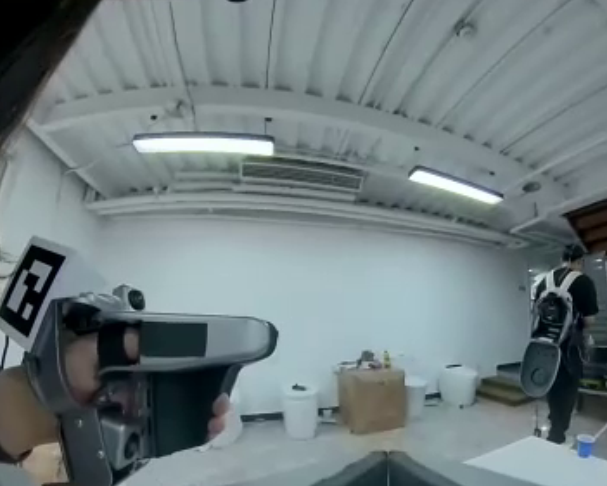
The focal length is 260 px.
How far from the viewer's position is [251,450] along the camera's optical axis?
1.925m

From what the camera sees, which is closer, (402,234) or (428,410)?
(428,410)

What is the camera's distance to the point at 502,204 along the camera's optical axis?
10.007 ft

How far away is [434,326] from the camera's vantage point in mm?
3179

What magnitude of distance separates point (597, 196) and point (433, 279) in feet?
7.980

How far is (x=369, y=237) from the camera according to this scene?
352.9cm

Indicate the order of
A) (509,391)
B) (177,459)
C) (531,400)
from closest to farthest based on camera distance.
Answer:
(177,459), (531,400), (509,391)

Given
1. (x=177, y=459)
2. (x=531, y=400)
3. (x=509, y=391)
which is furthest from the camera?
(x=509, y=391)

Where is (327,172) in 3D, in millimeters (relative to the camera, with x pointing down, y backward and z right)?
(-722, -2766, 224)

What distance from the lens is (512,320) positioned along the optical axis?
3.342 metres

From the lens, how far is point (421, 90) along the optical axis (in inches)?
72.57

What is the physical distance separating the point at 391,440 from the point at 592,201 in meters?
3.665

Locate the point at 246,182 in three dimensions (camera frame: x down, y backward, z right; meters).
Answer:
(-0.635, -2.939, -0.599)

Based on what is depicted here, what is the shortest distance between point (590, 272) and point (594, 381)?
136.9 centimetres

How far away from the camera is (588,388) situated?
1.323 meters

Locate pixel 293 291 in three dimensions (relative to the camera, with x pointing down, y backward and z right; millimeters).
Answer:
(573, -3206, -136)

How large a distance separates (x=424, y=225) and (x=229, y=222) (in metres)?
2.456

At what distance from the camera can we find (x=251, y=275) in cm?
323.3

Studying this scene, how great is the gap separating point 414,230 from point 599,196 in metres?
2.457

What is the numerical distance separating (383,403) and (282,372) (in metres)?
1.270

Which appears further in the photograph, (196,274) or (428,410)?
(196,274)

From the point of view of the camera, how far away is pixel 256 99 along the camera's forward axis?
199.1 cm
